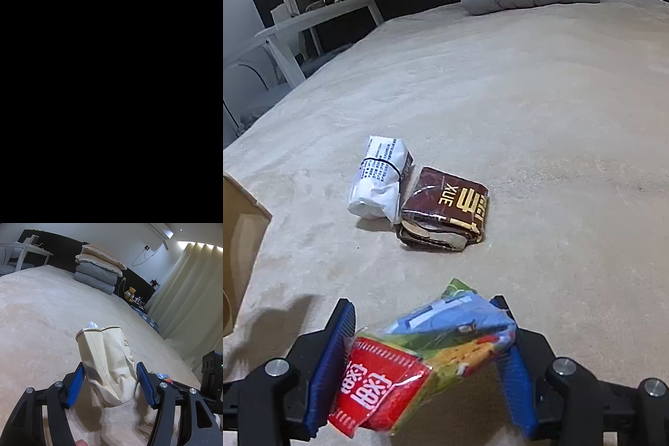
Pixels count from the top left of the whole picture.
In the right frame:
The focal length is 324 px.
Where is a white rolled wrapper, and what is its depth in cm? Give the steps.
Position in the image: (380, 183)
Opposite edges: (358, 173), (402, 184)
Apparent size = √((402 - 358)² + (184 - 173)²) = 45 px
True size ≈ 3.7 cm
Depth = focal length · true size / apparent size = 324 · 3.7 / 45 = 26.6 cm
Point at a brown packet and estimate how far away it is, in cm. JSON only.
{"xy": [448, 215], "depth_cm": 21.4}
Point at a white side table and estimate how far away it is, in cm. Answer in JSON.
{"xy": [284, 59], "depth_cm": 99.8}
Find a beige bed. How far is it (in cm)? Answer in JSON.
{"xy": [632, 194], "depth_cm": 19.9}
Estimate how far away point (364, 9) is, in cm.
159.8
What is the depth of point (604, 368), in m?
0.127
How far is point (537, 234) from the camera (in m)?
0.201
